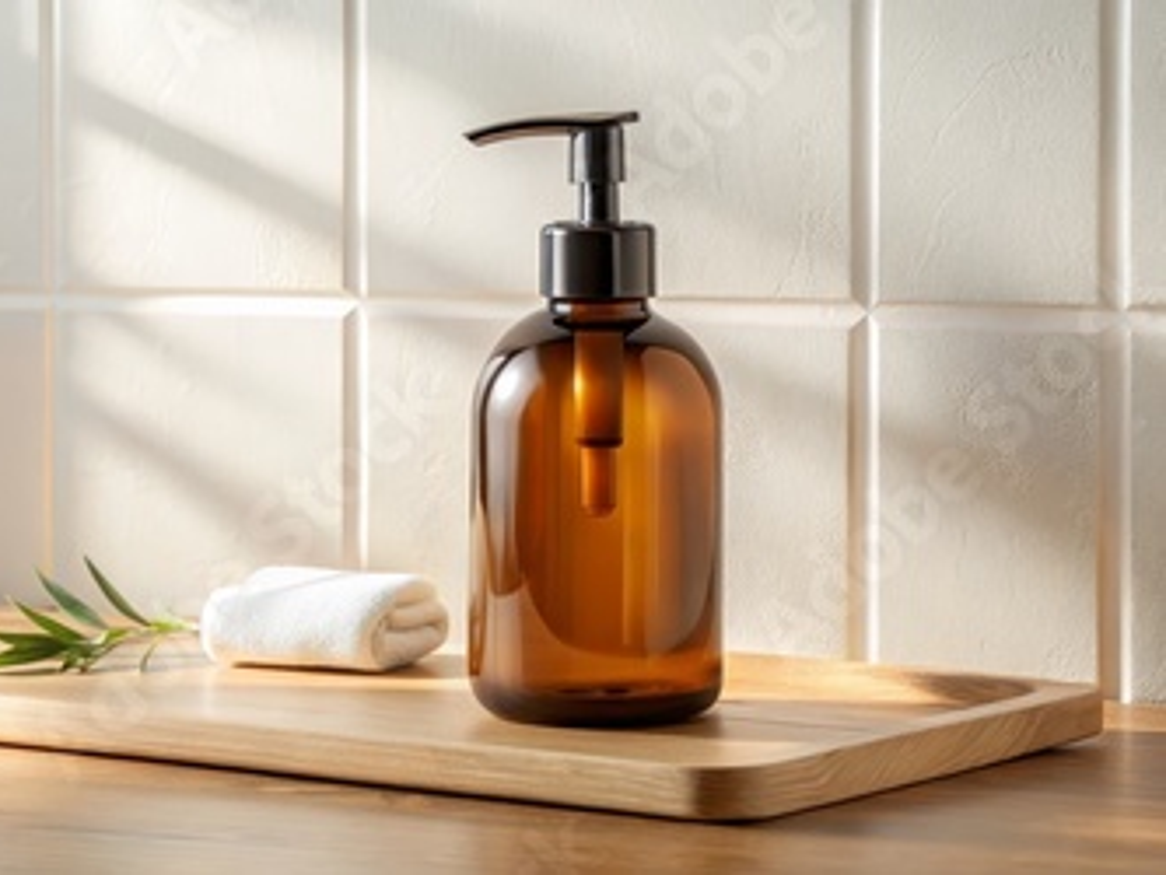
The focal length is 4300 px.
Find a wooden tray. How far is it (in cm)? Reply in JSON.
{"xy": [348, 712], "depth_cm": 127.6}
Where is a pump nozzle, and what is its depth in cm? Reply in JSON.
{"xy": [593, 285], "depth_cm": 124.4}
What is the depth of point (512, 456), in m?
1.251
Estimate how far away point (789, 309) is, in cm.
137.8
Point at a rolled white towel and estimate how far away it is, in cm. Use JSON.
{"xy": [323, 621], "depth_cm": 135.1}
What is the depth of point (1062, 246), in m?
1.330
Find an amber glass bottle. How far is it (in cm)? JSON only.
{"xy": [597, 477], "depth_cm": 124.6}
